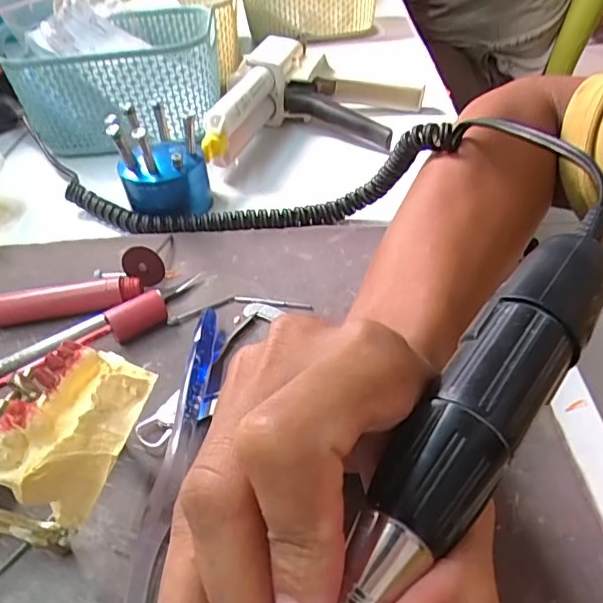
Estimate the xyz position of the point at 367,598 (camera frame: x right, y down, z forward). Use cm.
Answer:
(1.4, 6.4, 11.8)

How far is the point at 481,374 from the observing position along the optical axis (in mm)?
140

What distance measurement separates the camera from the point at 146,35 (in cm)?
48.9

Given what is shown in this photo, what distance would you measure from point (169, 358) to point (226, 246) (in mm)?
98

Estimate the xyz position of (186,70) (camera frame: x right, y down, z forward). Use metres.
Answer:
(-0.088, -0.177, 0.415)

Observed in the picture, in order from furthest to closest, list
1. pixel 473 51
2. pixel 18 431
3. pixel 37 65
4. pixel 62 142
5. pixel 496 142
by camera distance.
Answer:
pixel 473 51 → pixel 62 142 → pixel 37 65 → pixel 496 142 → pixel 18 431

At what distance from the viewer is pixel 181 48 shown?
0.407 meters

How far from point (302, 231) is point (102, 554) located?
0.214 meters

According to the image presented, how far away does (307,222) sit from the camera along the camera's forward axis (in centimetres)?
35.6

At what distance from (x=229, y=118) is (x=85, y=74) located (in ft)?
0.398

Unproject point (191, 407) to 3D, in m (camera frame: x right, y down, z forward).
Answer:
(-0.048, 0.046, 0.238)

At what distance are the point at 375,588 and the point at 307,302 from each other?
0.630 feet

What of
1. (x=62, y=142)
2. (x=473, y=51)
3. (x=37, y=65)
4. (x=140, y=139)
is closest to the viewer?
(x=140, y=139)

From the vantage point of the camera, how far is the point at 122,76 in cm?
41.1

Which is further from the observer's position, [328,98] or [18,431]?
[328,98]

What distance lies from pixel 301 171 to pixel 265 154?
0.036 metres

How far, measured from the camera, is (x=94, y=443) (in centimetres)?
16.3

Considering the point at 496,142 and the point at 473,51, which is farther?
the point at 473,51

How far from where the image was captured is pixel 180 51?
407 millimetres

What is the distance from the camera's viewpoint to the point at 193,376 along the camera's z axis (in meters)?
0.249

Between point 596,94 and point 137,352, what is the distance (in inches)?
11.28

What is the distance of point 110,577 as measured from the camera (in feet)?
0.651

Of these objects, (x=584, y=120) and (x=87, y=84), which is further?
(x=87, y=84)
